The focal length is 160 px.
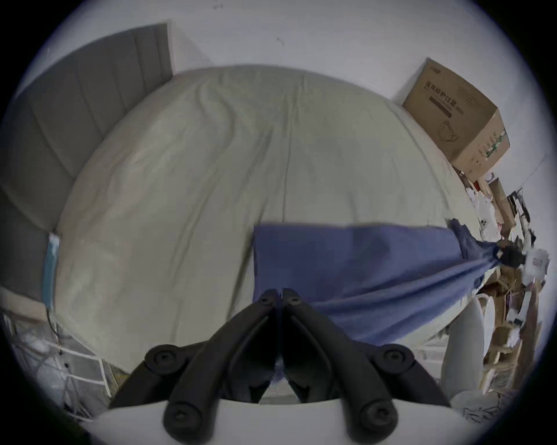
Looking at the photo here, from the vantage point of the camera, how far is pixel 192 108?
32.9 cm

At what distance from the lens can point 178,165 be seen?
238 mm

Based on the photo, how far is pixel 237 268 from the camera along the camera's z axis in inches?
7.16

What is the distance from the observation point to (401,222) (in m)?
0.254

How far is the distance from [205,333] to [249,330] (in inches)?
5.00

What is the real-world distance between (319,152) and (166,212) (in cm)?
28.6

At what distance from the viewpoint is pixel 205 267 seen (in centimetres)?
17.6

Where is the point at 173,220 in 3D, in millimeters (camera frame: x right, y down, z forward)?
(-144, -4, 195)

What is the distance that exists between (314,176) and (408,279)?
233 mm

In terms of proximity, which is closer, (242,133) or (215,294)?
(215,294)

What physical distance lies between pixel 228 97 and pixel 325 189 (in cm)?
39.6

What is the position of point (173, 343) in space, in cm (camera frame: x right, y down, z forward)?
(-11.8, 13.5, 12.7)

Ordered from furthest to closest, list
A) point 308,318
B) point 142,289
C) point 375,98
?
point 375,98 > point 142,289 > point 308,318

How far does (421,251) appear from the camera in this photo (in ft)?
0.758

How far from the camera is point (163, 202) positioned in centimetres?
20.5

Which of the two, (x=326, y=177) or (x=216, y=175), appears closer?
(x=216, y=175)

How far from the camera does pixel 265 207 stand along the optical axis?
224 mm

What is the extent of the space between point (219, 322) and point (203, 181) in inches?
7.66

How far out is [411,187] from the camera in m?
0.307

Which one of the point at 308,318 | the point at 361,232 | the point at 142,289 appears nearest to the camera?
the point at 308,318

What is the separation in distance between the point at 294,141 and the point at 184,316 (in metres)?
0.336

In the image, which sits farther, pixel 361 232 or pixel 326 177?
pixel 326 177

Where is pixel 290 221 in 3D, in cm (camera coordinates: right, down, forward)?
(1.6, -0.3, 22.0)
